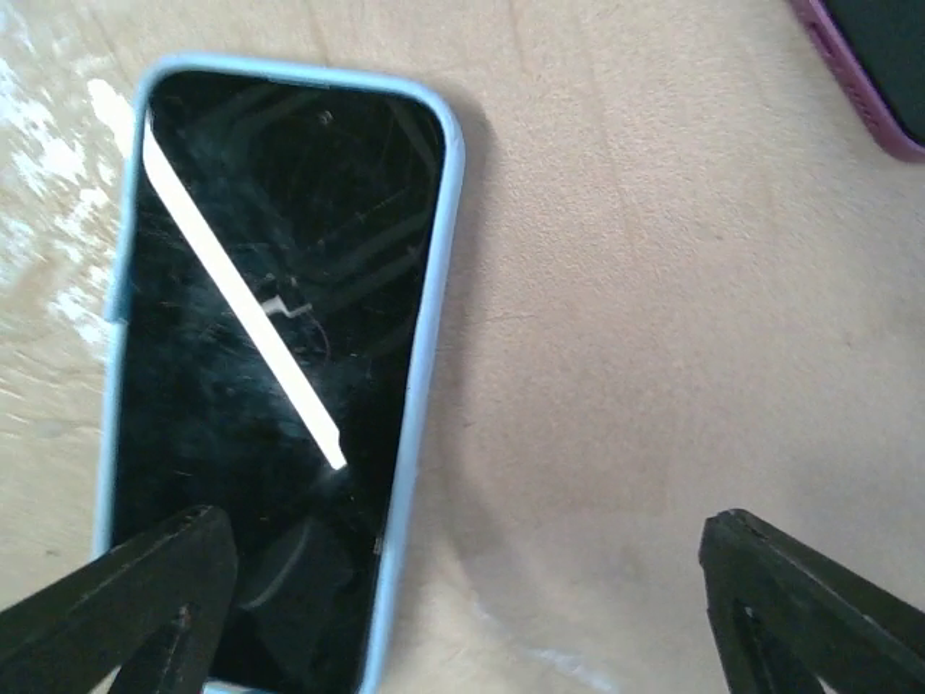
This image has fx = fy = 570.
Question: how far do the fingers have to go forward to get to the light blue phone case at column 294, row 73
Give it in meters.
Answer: 0.063 meters ahead.

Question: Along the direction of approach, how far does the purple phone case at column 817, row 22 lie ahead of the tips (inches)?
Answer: Looks like 2.5 inches.

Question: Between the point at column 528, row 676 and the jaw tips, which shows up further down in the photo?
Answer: In the photo, the point at column 528, row 676 appears further down.

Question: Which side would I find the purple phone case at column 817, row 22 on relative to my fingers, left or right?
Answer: right

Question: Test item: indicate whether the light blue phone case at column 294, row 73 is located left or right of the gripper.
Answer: That's left.

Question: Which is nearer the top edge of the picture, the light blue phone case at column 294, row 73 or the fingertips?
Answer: The light blue phone case at column 294, row 73 is closer to the top edge than the fingertips.

